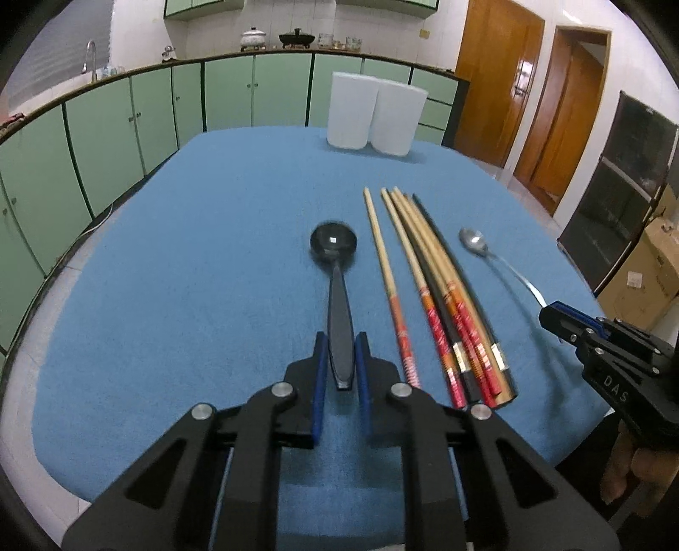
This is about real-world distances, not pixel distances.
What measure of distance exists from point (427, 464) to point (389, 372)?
1.79 inches

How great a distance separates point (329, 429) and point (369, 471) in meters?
0.030

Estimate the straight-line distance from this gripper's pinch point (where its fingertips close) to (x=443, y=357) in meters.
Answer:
0.066

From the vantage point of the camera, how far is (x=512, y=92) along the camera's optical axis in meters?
1.722

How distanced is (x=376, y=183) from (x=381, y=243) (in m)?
0.126

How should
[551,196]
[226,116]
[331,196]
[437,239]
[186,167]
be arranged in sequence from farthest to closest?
[551,196]
[226,116]
[186,167]
[331,196]
[437,239]

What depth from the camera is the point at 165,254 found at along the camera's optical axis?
18.0 cm

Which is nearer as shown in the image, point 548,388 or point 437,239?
point 548,388

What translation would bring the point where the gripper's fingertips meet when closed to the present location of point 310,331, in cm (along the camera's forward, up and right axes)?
(2.3, 0.3, -1.8)

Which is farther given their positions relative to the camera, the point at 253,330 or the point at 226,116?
the point at 226,116

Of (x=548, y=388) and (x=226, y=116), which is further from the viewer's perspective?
(x=226, y=116)

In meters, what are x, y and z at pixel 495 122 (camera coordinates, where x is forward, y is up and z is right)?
(2.029, 1.640, 1.624)

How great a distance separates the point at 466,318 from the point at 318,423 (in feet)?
0.441

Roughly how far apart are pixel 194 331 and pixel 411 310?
0.143 m

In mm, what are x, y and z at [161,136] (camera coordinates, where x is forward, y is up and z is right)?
(1263, 965, -1229)

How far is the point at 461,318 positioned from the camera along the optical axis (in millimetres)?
165

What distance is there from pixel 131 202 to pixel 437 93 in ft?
6.899

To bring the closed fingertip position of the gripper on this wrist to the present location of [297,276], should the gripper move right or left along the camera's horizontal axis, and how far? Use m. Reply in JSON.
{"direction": "left", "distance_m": 0.030}

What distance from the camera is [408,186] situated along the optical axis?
1.024 feet

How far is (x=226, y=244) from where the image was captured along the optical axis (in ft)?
0.645

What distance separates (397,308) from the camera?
16.6 cm

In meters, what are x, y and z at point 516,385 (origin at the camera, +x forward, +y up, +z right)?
(0.137, -0.074, 0.120)

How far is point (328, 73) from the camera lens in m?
1.497

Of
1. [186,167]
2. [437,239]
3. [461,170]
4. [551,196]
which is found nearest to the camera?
[437,239]

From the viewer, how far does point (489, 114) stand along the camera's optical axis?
1.971 m

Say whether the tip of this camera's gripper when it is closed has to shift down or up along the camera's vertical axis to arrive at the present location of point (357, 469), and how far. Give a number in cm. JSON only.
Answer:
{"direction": "down", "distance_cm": 5.8}

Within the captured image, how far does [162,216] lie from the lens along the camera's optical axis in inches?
8.50
